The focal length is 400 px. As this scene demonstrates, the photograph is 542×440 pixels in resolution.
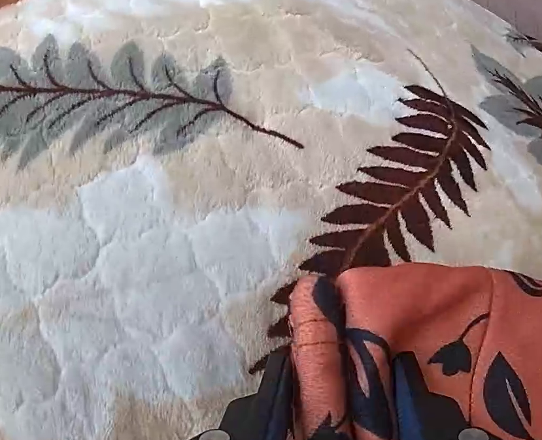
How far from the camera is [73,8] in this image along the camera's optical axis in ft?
0.537

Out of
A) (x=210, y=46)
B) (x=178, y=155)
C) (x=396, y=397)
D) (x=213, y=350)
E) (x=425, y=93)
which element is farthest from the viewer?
(x=425, y=93)

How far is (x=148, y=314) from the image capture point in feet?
0.396

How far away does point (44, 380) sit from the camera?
0.100 m

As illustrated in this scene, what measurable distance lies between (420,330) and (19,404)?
0.411 feet

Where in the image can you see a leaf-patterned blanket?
[129,177]

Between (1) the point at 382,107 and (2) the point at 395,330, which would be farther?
(1) the point at 382,107

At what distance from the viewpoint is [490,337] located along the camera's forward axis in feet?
0.370

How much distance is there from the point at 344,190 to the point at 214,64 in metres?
0.082

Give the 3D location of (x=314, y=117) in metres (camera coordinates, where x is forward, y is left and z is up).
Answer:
(0.178, -0.019, 0.047)

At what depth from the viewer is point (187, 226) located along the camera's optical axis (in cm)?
13.8

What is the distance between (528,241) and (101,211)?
0.214m

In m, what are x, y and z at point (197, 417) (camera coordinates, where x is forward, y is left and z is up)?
(0.111, 0.024, -0.059)

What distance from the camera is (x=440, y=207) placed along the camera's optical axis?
18.3 cm

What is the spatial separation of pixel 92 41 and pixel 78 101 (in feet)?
0.120

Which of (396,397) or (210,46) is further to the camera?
(210,46)

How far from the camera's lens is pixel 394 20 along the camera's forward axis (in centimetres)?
24.9

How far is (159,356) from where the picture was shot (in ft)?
0.381
